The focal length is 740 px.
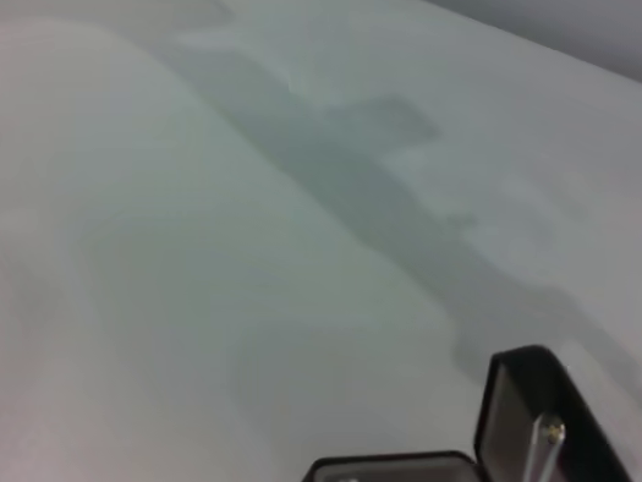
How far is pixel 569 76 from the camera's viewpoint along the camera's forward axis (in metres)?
0.589

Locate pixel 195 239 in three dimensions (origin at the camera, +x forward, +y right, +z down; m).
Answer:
(0.300, -0.051, -0.001)

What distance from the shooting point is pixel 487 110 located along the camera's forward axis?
0.490 metres

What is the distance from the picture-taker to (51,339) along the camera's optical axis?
0.791 ft

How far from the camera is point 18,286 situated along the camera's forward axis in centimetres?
25.0

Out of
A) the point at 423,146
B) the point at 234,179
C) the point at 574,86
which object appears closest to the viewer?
the point at 234,179

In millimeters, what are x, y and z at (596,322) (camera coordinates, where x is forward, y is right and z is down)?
(368, 134, 40)

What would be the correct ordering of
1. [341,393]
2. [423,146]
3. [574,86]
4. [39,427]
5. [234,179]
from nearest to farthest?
[39,427] < [341,393] < [234,179] < [423,146] < [574,86]

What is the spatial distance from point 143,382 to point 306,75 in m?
0.241

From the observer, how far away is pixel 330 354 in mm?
284

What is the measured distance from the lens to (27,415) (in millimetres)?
220

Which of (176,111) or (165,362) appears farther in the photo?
(176,111)

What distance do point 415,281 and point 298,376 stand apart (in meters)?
0.088

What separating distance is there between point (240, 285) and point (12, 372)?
0.303ft

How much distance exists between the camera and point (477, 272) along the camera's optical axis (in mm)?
359

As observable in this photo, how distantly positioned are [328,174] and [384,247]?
5.1 centimetres

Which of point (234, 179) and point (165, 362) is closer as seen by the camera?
point (165, 362)

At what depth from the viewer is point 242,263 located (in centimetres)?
30.0

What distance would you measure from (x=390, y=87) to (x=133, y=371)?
278mm

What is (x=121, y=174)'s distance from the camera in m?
0.310

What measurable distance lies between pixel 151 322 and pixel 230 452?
5.5cm

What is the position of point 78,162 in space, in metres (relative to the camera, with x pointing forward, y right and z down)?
(0.305, -0.100, -0.033)

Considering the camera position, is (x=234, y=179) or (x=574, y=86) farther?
(x=574, y=86)
